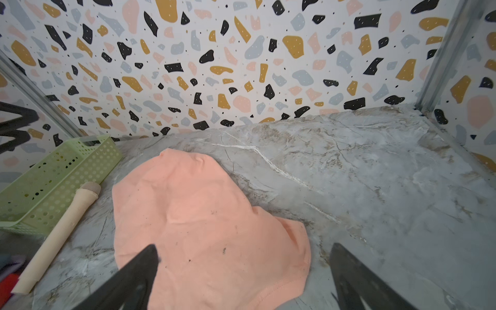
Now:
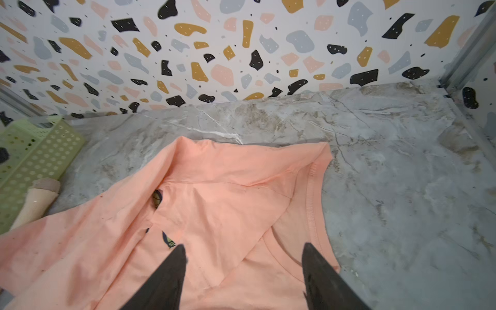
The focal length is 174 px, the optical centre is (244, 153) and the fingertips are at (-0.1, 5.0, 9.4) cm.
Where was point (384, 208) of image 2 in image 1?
[381, 192]
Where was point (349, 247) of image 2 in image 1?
[356, 221]
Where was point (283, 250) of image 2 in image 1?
[301, 226]
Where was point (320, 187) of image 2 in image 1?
[328, 180]
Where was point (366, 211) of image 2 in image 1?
[367, 194]
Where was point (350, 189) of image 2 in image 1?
[352, 180]
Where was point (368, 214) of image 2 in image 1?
[369, 197]
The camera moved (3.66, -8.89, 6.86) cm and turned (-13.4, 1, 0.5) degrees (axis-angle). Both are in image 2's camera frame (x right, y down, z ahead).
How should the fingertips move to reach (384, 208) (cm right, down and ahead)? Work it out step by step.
Same point in image 1: (381, 192)
Lens distortion: small
Without the rotation = (381, 192) rotated by (13.4, -1, -0.5) degrees = (373, 149)
Disparity in y = 149 - 208 = -59 px
Pixels from centre = 149 - 153 = -4 px
Depth = (focal length · move down - pixels from centre · move ahead) / disparity = (174 · (-8.89) - (-4) · 6.86) / (-59) = (-1546.86 - (-27.44)) / (-59) = -1519.42 / (-59) = 25.8 cm
Right of the camera ≈ 20.8 cm
Down from the camera ≈ 7.7 cm
Offset = (right, down, depth) - fingertips = (20.8, 7.7, 25.8) - (-0.1, 5.0, 9.4) = (20.9, 2.7, 16.4) cm
Would closing now pinch that exact spot? no
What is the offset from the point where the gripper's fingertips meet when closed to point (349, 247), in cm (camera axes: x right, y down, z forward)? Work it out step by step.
Same point in image 1: (356, 221)
Lens distortion: small
Without the rotation = (356, 221) rotated by (13.4, -1, -0.5) degrees = (346, 176)
Disparity in y = 176 - 247 = -71 px
Pixels from centre = 176 - 153 = 23 px
Depth = (focal length · move down - pixels from centre · move ahead) / disparity = (174 · (-8.89) - 23 · 6.86) / (-71) = (-1546.86 - 157.78) / (-71) = -1704.64 / (-71) = 24.0 cm
Right of the camera ≈ 14.5 cm
Down from the camera ≈ 12.2 cm
Offset = (right, down, depth) - fingertips = (14.5, 12.2, 24.0) - (-0.1, 5.0, 9.4) = (14.6, 7.2, 14.6) cm
Would closing now pinch that exact spot? no
